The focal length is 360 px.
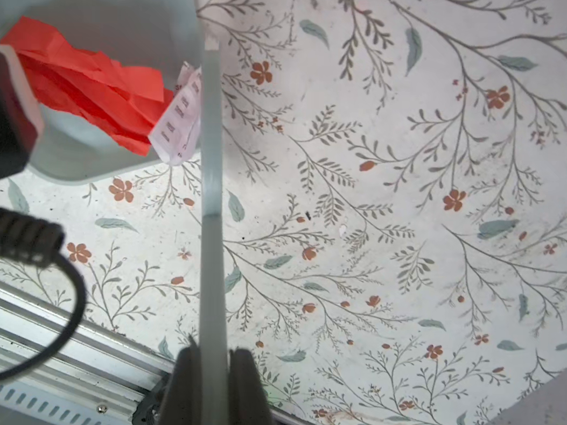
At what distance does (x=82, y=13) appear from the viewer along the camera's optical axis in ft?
0.588

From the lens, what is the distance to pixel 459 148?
0.284m

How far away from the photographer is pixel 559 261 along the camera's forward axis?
367 mm

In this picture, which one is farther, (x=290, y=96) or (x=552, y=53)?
(x=552, y=53)

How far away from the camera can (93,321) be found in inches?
11.69

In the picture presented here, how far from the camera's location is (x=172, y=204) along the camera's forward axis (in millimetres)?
256

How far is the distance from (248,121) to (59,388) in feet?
0.967

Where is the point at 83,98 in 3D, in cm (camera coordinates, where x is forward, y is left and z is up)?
(17.0, 10.5, 5.6)

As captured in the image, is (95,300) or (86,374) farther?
(86,374)

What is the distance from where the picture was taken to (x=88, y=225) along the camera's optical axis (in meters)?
0.249

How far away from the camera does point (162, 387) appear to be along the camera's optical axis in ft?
1.126

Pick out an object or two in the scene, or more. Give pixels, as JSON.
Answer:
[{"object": "brush", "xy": [210, 186]}, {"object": "white paper scrap", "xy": [177, 113]}]

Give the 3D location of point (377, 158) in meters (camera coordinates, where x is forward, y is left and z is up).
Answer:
(0.274, -0.064, 0.038)

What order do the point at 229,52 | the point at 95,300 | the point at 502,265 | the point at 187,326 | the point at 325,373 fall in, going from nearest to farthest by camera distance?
the point at 229,52, the point at 95,300, the point at 187,326, the point at 502,265, the point at 325,373

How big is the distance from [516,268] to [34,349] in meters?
0.425

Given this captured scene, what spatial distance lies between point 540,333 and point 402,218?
212 mm

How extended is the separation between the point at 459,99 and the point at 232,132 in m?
0.154

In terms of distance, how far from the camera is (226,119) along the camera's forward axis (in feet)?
0.765
